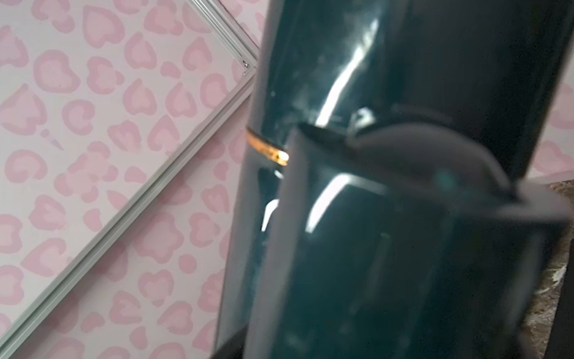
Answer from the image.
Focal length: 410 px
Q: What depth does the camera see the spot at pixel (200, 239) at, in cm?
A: It's about 79.9 cm away.
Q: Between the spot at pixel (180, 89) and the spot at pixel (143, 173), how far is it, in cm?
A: 17.2 cm or so.
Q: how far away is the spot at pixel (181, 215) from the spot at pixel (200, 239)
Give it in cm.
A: Estimated: 5.6 cm.
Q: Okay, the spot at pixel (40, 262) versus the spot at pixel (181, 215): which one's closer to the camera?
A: The spot at pixel (40, 262) is closer to the camera.
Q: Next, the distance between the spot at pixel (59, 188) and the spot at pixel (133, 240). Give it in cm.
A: Estimated: 14.7 cm.
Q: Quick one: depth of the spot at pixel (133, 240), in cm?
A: The camera is 74.5 cm from the spot at pixel (133, 240).
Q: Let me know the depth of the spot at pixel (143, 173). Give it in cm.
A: Depth: 76.6 cm.
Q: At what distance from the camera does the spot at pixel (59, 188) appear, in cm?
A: Somewhere near 70.3 cm.
